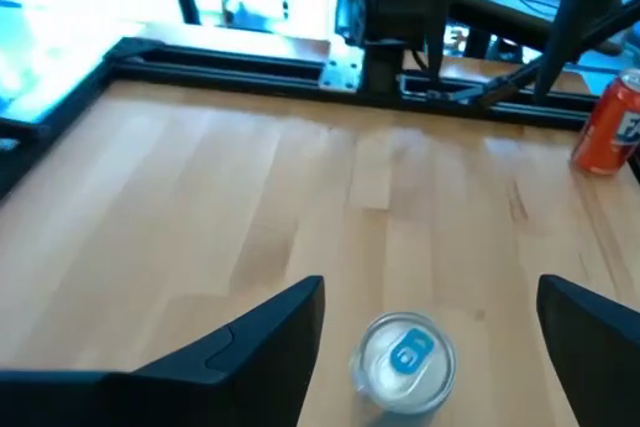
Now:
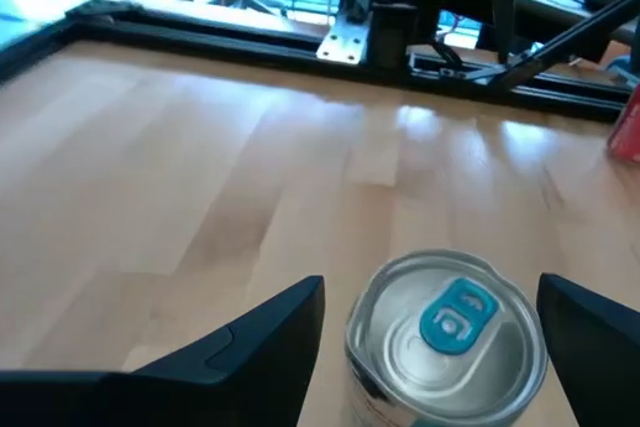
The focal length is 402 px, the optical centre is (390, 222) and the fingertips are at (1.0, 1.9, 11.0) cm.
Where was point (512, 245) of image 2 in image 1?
[481, 257]
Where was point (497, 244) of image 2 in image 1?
[470, 257]
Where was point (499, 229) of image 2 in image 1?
[472, 243]
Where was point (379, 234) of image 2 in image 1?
[376, 254]
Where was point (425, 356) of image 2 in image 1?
[393, 375]
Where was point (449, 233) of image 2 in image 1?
[432, 250]
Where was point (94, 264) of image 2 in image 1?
[167, 289]
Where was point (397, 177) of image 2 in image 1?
[390, 200]
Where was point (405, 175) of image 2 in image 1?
[397, 197]
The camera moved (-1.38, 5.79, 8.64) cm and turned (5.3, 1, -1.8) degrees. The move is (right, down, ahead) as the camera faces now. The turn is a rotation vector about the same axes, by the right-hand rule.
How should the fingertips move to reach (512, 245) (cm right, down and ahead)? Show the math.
In image 1: (481, 257)
Lens distortion: small
Corrected for the turn = (481, 257) rotated by (-5.3, -1, 1.8) degrees = (473, 297)
Disparity in y = 297 - 245 = 52 px
Pixels from centre = 297 - 222 = 75 px
Depth = (focal length * move down - pixels from centre * move ahead) / disparity = (402 * 5.79 - 75 * 8.64) / 52 = (2327.58 - 648) / 52 = 1679.58 / 52 = 32.3 cm
Right of the camera = (x - centre x) * depth / focal length = (512 - 390) * 32.3 / 402 = 9.8 cm
Down from the camera = (y - centre y) * depth / focal length = (245 - 222) * 32.3 / 402 = 1.8 cm
From the fingertips = (right, down, depth) - fingertips = (9.8, 1.8, 32.3) - (1.0, 1.9, 11.0) = (8.8, -0.1, 21.3) cm
Between the fingers? no
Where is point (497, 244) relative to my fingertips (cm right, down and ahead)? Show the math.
In image 1: (470, 257)
Lens distortion: small
Corrected for the turn = (470, 257) rotated by (-5.3, -1, 1.8) degrees = (462, 297)
Disparity in y = 297 - 244 = 53 px
Pixels from centre = 297 - 222 = 75 px
Depth = (focal length * move down - pixels from centre * move ahead) / disparity = (402 * 5.79 - 75 * 8.64) / 53 = (2327.58 - 648) / 53 = 1679.58 / 53 = 31.7 cm
Right of the camera = (x - centre x) * depth / focal length = (497 - 390) * 31.7 / 402 = 8.4 cm
Down from the camera = (y - centre y) * depth / focal length = (244 - 222) * 31.7 / 402 = 1.7 cm
From the fingertips = (right, down, depth) - fingertips = (8.4, 1.7, 31.7) - (1.0, 1.9, 11.0) = (7.4, -0.2, 20.7) cm
Between the fingers? no
